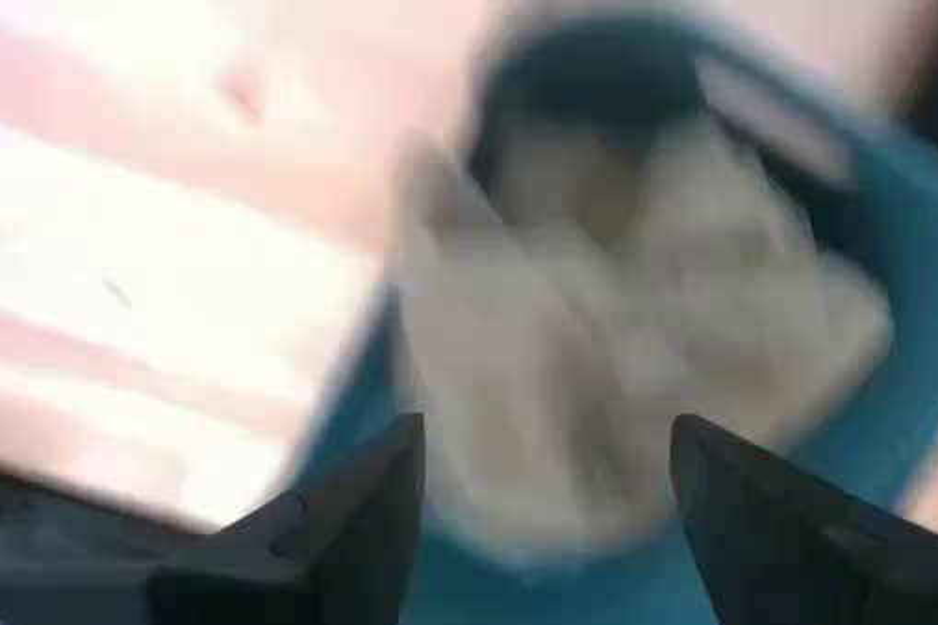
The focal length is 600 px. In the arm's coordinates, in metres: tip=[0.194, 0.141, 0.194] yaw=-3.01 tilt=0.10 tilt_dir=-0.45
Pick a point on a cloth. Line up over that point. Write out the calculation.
Cloth: pixel (636, 306)
Spot straight below the gripper: (557, 307)
Offset right in the image ~ 0.026 m
Offset up in the image ~ 0.000 m
Image right, in the arm's axes = (cos(yaw), sin(yaw)) = (cos(-3.01), sin(-3.01)) = (-0.991, -0.131)
Image up, in the arm's axes = (-sin(yaw), cos(yaw)) = (0.131, -0.991)
Move = offset right * image right + offset up * image up = 0.026 * (-0.991, -0.131) + 0.000 * (0.131, -0.991) = (-0.026, -0.003) m
New position = tip + move = (0.194, 0.141) + (-0.026, -0.003) = (0.168, 0.138) m
Length of the move = sqrt((-0.026)**2 + (-0.003)**2) = 0.026 m
Lined up before the move (within 0.02 m)? 0.026 >= 0.02, so no
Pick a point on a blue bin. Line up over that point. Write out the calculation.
Blue bin: pixel (620, 612)
Spot straight below the gripper: (557, 307)
Offset right in the image ~ 0.034 m
Offset up in the image ~ -0.158 m
Image right, in the arm's axes = (cos(yaw), sin(yaw)) = (cos(-3.01), sin(-3.01)) = (-0.991, -0.131)
Image up, in the arm's axes = (-sin(yaw), cos(yaw)) = (0.131, -0.991)
Move = offset right * image right + offset up * image up = 0.034 * (-0.991, -0.131) + (-0.158) * (0.131, -0.991) = (-0.054, 0.152) m
New position = tip + move = (0.194, 0.141) + (-0.054, 0.152) = (0.140, 0.293) m
Length of the move = sqrt((-0.054)**2 + 0.152**2) = 0.161 m
Lined up before the move (within 0.02 m)? 0.161 >= 0.02, so no
